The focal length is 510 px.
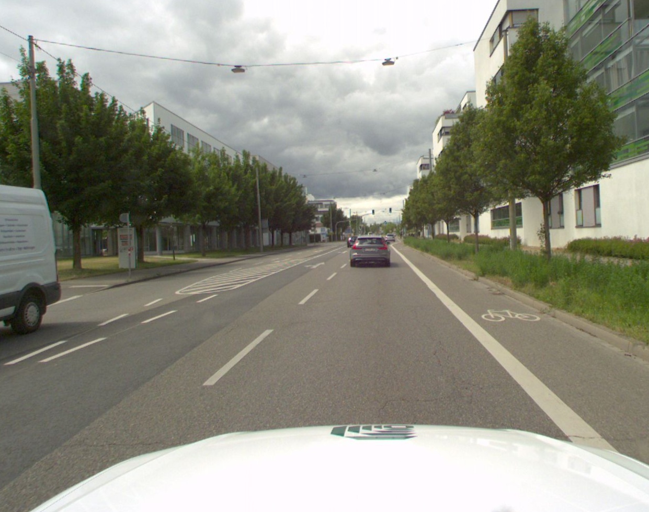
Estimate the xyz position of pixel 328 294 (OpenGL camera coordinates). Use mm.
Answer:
(149, -927, -12647)

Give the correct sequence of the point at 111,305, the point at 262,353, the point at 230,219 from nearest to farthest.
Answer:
the point at 262,353
the point at 111,305
the point at 230,219

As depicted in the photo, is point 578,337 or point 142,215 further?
point 142,215

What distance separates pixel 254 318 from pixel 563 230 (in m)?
28.3

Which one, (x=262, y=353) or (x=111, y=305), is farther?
(x=111, y=305)

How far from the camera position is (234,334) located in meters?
8.02

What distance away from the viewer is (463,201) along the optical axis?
25630 mm

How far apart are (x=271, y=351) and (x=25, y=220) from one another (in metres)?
6.02

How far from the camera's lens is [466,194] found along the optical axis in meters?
24.4

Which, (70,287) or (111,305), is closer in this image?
(70,287)

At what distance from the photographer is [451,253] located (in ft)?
86.8

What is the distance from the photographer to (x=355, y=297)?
1201 cm

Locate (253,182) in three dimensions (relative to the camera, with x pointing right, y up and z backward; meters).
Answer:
(-7.57, 8.03, -56.27)

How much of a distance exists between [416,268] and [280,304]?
34.4ft

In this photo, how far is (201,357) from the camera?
6.56 m

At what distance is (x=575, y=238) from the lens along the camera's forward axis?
88.0ft

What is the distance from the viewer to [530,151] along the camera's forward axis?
14.1m

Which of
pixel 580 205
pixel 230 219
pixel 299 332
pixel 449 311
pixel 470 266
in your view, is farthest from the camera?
pixel 230 219

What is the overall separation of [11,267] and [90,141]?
1682 cm

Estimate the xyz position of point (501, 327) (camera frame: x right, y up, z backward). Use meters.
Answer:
(2.77, -1.10, -7.73)

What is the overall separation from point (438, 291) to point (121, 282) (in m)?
14.2

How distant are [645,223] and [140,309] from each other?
21.1m

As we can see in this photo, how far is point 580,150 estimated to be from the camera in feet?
44.8
